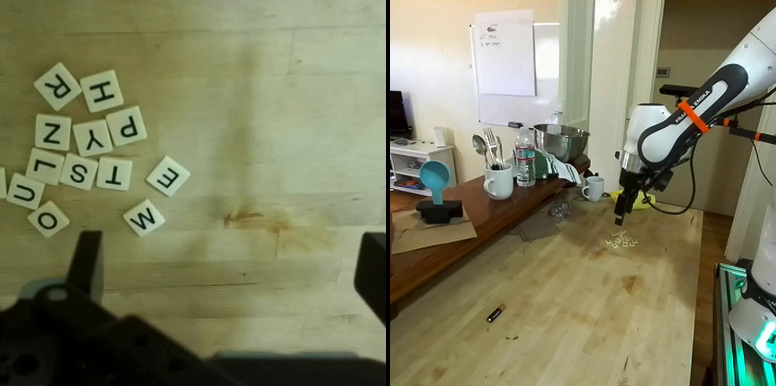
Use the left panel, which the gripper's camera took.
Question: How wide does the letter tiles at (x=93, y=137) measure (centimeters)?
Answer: around 1.8 cm

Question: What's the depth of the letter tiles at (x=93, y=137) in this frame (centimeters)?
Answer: around 25.8 cm

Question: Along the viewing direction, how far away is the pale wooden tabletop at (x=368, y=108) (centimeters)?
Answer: around 25.5 cm

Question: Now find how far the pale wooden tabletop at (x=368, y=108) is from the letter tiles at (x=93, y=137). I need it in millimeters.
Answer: around 149 mm

